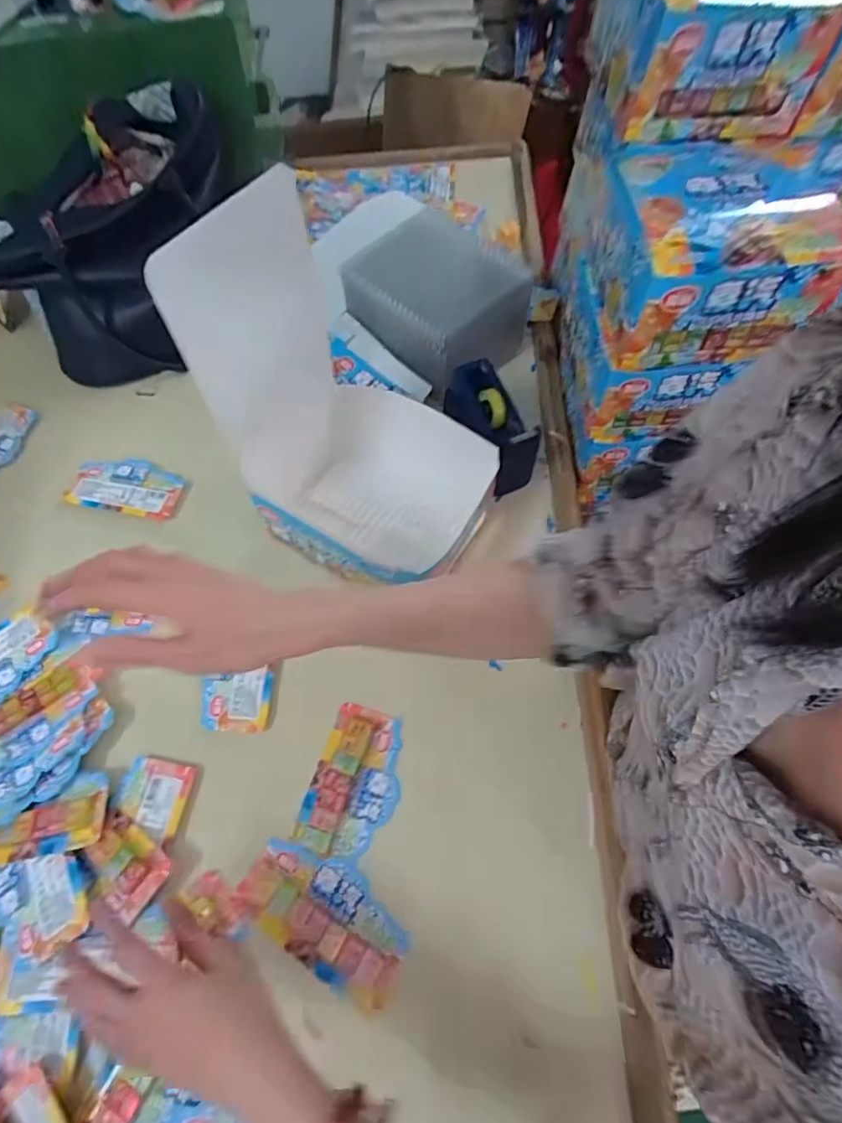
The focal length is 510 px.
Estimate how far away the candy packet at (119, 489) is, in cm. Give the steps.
Endpoints: (75, 477), (185, 497)
Physical size ≈ 13.9 cm
Apparent size = √((185 − 75)² + (497 − 477)²) = 112 px
Distance from the camera = focal length × physical size ÷ apparent size = 510 × 13.9 ÷ 112 = 63.3 cm
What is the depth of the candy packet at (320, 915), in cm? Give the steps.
Endpoints: (256, 860), (396, 973)
Physical size ≈ 15.0 cm
Apparent size = √((396 − 256)² + (973 − 860)²) = 180 px
Distance from the camera = focal length × physical size ÷ apparent size = 510 × 15.0 ÷ 180 = 42.5 cm
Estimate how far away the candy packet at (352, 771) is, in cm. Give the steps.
Endpoints: (380, 712), (321, 857)
Physical size ≈ 14.5 cm
Apparent size = √((380 − 321)² + (857 − 712)²) = 157 px
Distance from the camera = focal length × physical size ÷ apparent size = 510 × 14.5 ÷ 157 = 47.1 cm
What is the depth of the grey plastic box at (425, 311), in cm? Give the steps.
Endpoints: (380, 238), (511, 360)
Physical size ≈ 23.0 cm
Apparent size = √((511 − 380)² + (360 − 238)²) = 179 px
Distance from the camera = focal length × physical size ÷ apparent size = 510 × 23.0 ÷ 179 = 65.5 cm
